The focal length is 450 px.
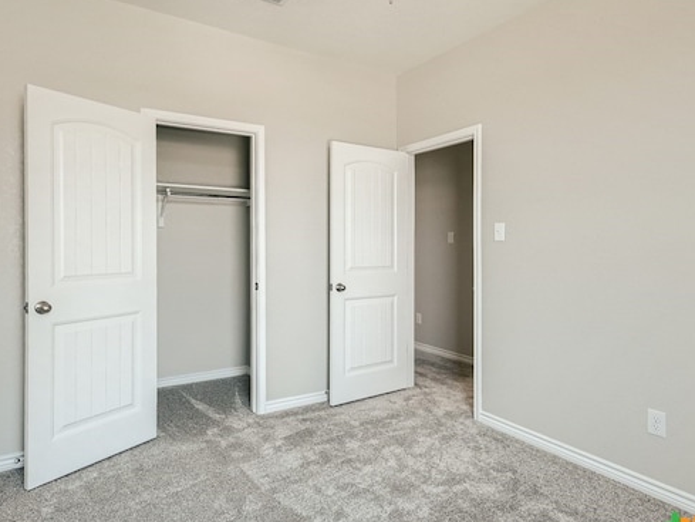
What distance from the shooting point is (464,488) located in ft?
7.44

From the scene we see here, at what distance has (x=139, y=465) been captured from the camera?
8.02 ft

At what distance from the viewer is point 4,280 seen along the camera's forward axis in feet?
7.71

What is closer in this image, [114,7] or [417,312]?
[114,7]

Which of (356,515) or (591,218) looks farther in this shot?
(591,218)

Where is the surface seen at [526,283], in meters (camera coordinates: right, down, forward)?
(1.12, 0.14, 2.85)

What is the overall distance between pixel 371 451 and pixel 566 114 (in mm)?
2263

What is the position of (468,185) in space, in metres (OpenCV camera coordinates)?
(1.26, -0.79, 4.70)

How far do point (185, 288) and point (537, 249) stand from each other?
2866 millimetres

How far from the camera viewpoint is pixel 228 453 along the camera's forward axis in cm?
261

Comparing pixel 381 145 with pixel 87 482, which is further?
pixel 381 145

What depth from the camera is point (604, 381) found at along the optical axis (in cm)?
247

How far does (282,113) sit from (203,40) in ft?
2.30

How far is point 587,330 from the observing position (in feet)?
8.35

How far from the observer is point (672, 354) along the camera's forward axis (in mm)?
2200

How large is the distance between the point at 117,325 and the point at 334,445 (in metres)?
1.47

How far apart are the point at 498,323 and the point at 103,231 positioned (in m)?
2.52

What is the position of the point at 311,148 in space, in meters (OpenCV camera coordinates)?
(-0.28, -0.87, 3.41)

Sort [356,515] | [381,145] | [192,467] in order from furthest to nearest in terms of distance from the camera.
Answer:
[381,145], [192,467], [356,515]

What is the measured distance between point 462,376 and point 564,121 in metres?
2.46

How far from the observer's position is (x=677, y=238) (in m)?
2.16

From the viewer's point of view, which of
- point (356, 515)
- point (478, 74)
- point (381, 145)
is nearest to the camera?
point (356, 515)

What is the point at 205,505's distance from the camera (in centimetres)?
209
